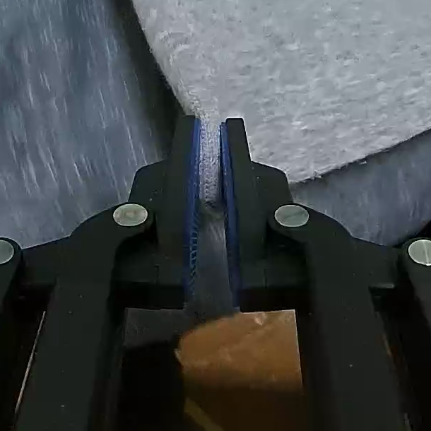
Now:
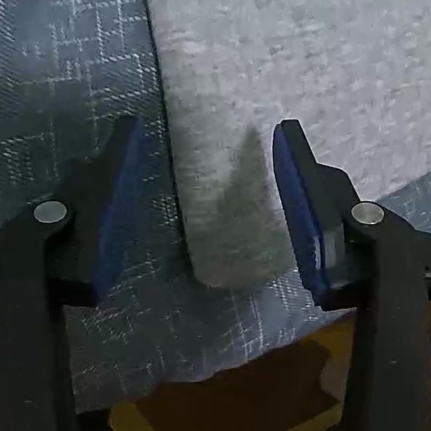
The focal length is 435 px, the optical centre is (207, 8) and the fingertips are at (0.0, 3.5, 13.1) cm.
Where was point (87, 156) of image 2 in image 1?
[153, 163]
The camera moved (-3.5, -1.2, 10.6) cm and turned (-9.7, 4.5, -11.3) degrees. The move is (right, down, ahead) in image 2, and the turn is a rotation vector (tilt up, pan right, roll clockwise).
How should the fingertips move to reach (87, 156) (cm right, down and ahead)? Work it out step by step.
Match in image 1: (153, 163)
Lens distortion: large, but it mostly cancels out here
Corrected for the turn = (153, 163) rotated by (9.7, -4.5, 11.3) degrees = (99, 70)
Disparity in y = 70 - 156 = -86 px
Pixels from centre = 70 - 8 = 62 px
Depth = (focal length * move down - pixels from centre * move ahead) / disparity = (435 * (-1.2) - 62 * 10.6) / (-86) = (-522 - 657.2) / (-86) = -1179.2 / (-86) = 13.7 cm
Right of the camera: about -4.1 cm
Down from the camera: about 5.0 cm
From the fingertips = (right, down, depth) - fingertips = (-4.1, 5.0, 13.7) - (0.0, 3.5, 13.1) = (-4.1, 1.5, 0.6) cm
Between the fingers? maybe
